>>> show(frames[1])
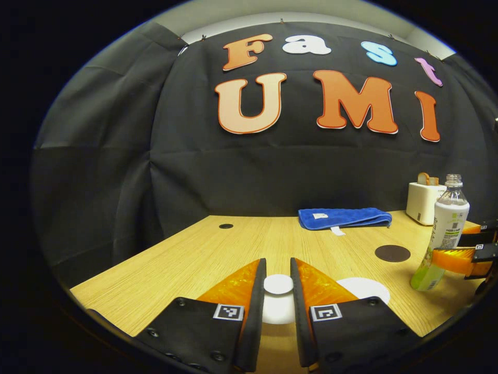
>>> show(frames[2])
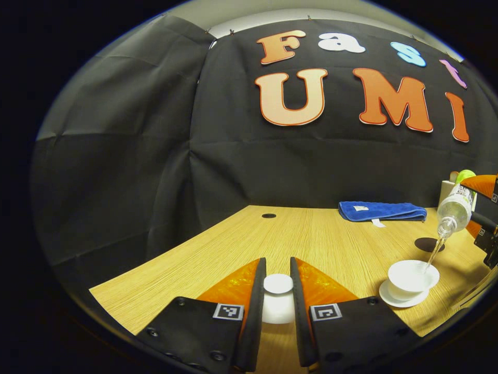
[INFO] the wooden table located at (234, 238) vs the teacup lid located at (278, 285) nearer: the teacup lid
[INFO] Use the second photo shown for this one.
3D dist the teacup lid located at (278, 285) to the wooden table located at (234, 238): 0.31 m
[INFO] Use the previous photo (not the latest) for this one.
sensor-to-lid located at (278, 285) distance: 0.10 m
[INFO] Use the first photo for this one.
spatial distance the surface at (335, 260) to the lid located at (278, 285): 0.27 m
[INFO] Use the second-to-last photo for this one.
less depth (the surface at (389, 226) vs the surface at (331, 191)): the surface at (389, 226)
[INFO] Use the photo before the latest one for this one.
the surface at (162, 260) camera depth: 0.30 m
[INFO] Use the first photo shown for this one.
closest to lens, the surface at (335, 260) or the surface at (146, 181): the surface at (335, 260)
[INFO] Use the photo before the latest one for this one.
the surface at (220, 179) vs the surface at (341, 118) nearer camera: the surface at (341, 118)
